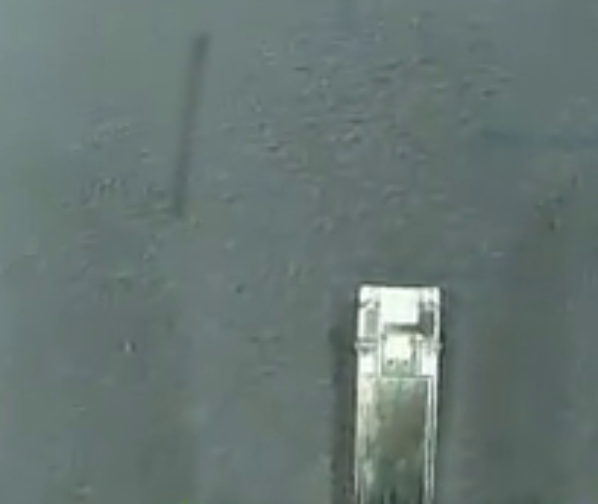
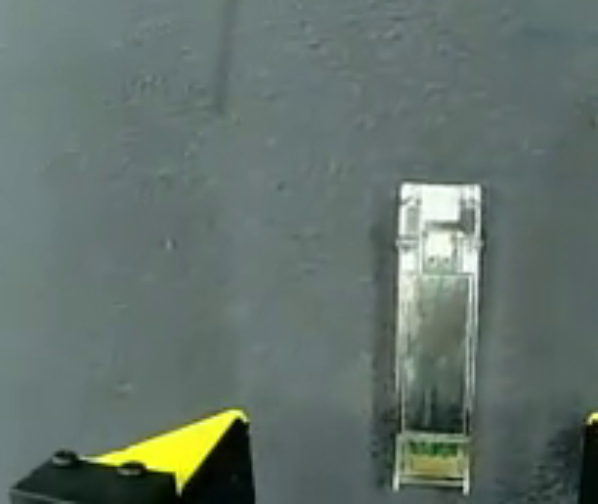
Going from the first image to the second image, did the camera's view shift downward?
yes
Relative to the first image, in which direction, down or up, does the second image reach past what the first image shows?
down
